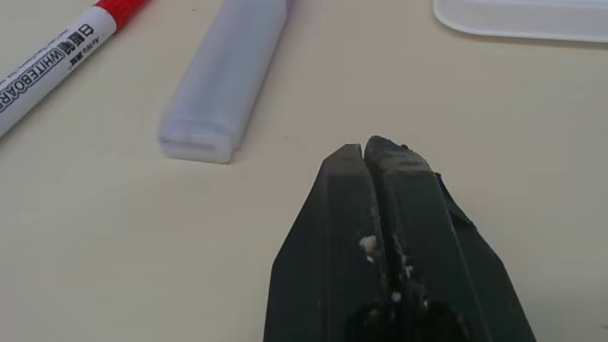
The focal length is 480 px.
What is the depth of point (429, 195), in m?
0.07
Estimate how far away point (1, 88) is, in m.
0.17
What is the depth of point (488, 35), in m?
0.21
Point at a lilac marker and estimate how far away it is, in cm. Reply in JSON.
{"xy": [204, 121], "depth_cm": 16.2}
